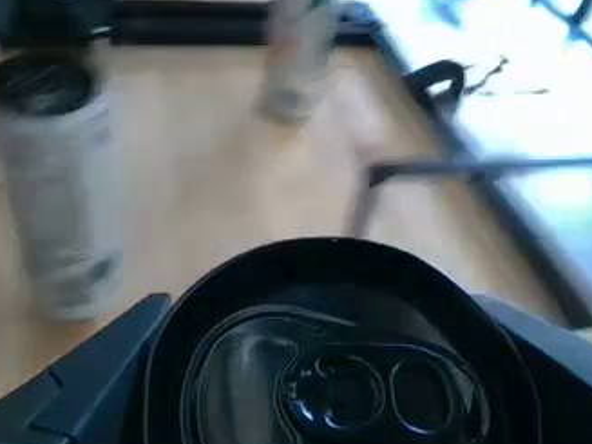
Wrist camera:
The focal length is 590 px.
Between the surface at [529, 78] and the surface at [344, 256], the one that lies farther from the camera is the surface at [529, 78].
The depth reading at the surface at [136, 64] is 602 mm.
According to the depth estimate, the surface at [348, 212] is 478 mm from the camera.
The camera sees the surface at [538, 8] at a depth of 3376 mm.
